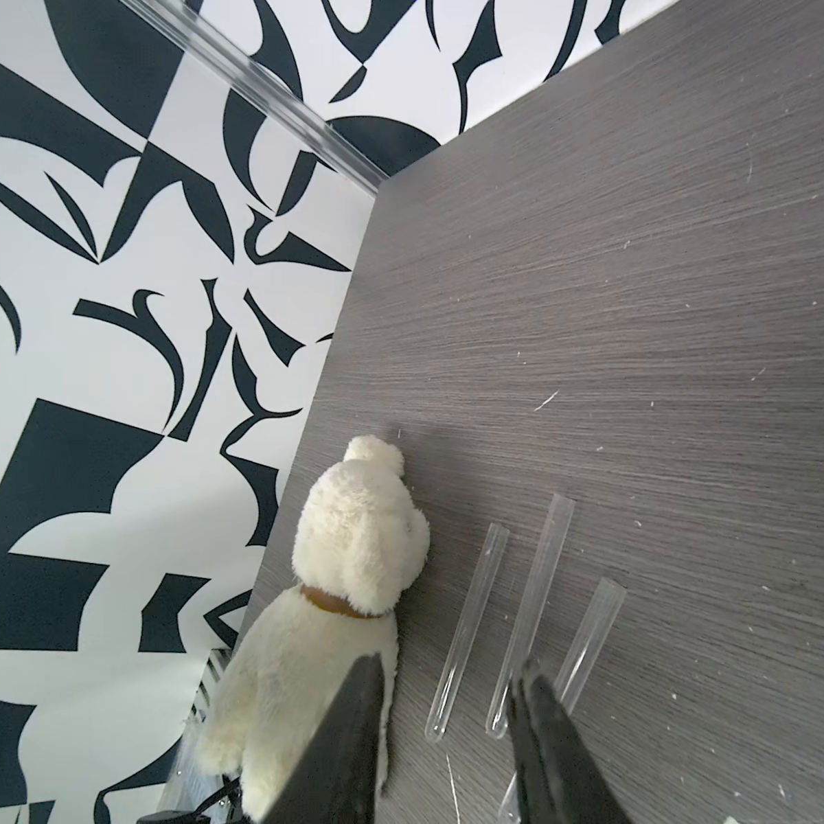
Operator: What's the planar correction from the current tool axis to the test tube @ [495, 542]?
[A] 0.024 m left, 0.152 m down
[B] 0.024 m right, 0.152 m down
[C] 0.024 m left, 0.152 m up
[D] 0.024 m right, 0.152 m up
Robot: [B]
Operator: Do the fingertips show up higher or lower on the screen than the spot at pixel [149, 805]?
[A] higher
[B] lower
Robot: [A]
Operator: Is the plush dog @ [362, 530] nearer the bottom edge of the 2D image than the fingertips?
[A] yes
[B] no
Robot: [B]
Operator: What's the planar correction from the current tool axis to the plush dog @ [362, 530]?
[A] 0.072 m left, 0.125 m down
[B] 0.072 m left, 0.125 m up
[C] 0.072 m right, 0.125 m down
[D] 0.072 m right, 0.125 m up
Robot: [A]
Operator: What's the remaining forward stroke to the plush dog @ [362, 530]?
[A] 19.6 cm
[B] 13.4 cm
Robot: [A]
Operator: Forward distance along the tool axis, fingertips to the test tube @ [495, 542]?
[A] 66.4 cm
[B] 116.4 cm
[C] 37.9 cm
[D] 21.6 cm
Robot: [D]
